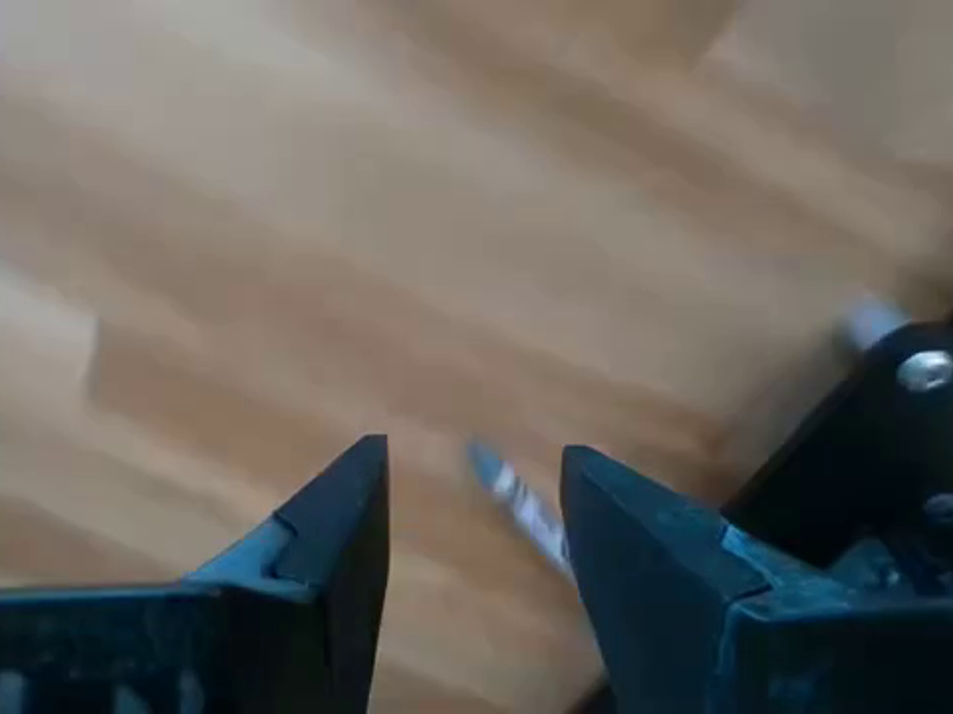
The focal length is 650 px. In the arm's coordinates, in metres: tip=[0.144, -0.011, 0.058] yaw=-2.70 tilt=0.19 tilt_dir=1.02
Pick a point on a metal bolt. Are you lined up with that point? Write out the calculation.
Metal bolt: at (924, 373)
Where the gripper would land: (511, 304)
Gap right in the picture: about 0.093 m
Gap up in the picture: about -0.002 m
Picture right, in the arm's axes = (cos(yaw), sin(yaw)) = (cos(-2.70), sin(-2.70)) = (-0.904, -0.427)
Picture up, in the arm's axes = (-sin(yaw), cos(yaw)) = (0.427, -0.904)
Move = gap right * picture right + gap up * picture up = 0.093 * (-0.904, -0.427) + (-0.002) * (0.427, -0.904) = (-0.085, -0.038) m
Goal = tip + move = (0.144, -0.011) + (-0.085, -0.038) = (0.059, -0.049) m
Length of the move = sqrt((-0.085)^2 + (-0.038)^2) = 0.093 m
Lined up (within 0.02 m)? 0.093 >= 0.02, so no
